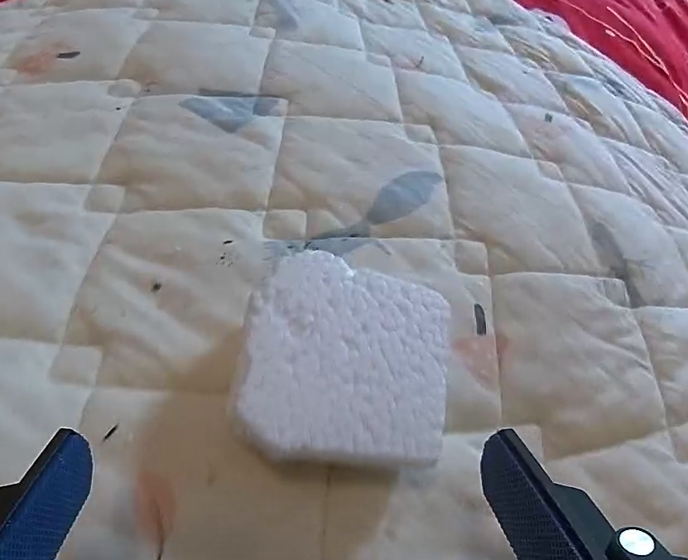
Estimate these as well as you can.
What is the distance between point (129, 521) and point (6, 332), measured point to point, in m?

0.078 meters

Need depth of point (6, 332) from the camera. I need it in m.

0.145 meters

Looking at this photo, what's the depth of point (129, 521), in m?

0.122 meters

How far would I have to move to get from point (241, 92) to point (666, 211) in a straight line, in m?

0.267 meters

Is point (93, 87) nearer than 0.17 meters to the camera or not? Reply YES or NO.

NO

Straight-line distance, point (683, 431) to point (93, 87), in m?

0.322 meters

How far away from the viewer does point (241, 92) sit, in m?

0.248 meters

